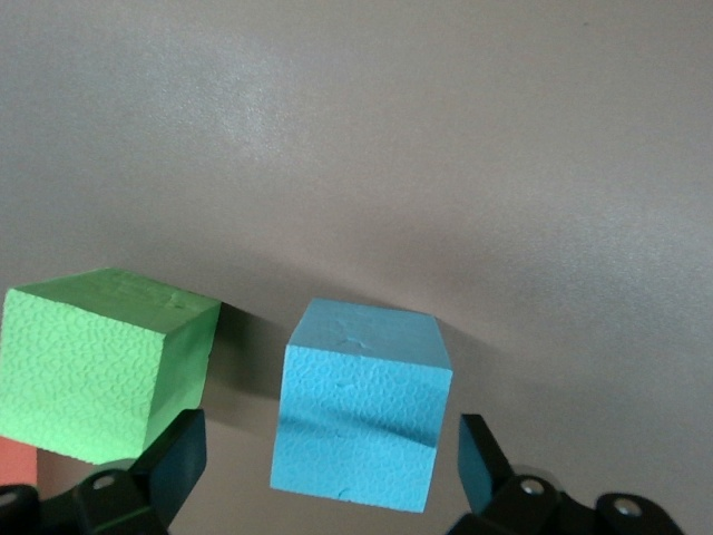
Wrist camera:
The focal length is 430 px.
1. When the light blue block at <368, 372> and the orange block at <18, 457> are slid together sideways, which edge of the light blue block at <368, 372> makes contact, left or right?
left
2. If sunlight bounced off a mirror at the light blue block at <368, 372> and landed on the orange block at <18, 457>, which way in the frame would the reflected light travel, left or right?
left
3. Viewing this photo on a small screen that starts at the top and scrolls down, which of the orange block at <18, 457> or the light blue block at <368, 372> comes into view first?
the light blue block
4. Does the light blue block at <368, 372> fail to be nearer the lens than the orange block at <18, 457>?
no
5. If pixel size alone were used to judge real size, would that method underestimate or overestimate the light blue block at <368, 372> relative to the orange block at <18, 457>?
overestimate
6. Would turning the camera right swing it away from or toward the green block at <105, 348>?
away from
